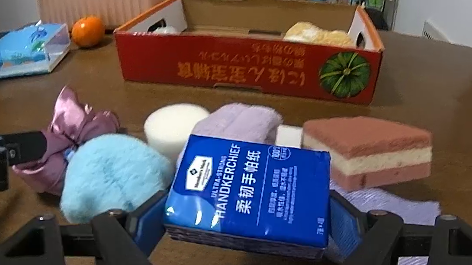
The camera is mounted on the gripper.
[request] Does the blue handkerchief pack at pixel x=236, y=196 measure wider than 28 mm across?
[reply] yes
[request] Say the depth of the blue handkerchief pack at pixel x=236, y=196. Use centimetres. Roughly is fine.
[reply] It's about 13 cm away.
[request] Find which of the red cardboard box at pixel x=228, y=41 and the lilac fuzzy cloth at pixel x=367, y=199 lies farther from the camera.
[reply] The red cardboard box is the farther one.
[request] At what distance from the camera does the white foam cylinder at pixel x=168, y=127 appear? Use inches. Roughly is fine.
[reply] The depth is 11 in.
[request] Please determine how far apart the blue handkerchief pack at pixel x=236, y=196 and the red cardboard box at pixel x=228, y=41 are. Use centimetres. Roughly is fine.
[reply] 25 cm
